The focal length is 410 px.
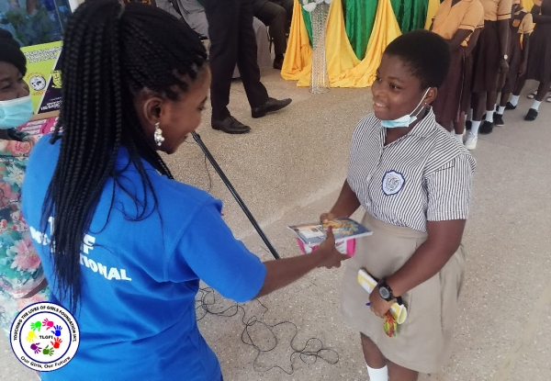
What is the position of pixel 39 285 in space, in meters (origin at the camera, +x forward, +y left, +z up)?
(1.12, 0.65, -0.26)

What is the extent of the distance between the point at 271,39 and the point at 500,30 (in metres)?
2.12

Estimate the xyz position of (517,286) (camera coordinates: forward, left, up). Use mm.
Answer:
(1919, -1143, -455)

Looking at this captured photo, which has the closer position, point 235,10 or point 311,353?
point 311,353

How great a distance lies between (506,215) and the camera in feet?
8.12

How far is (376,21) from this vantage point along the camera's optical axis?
337cm

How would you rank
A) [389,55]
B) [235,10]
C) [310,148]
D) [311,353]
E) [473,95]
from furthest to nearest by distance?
[473,95], [310,148], [235,10], [311,353], [389,55]

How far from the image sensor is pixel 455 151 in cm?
98

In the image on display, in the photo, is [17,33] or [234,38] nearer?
[17,33]

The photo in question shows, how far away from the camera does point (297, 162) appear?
103 inches

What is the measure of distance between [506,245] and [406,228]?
56.7 inches

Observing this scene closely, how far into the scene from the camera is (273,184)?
2523mm

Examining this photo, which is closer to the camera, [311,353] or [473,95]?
[311,353]

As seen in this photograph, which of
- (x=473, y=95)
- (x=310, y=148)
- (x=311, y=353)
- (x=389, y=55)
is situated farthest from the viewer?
(x=473, y=95)

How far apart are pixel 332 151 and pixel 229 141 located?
0.80m

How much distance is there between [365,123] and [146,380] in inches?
34.6

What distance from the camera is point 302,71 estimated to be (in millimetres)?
3559

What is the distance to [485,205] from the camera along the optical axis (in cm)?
259

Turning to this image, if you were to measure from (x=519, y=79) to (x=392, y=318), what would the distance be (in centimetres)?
364

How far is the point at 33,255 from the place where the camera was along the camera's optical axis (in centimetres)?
108

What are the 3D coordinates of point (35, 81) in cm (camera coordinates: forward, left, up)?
(183, 108, 49)

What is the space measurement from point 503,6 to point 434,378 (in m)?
2.62

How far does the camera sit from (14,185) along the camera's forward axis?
3.38 feet
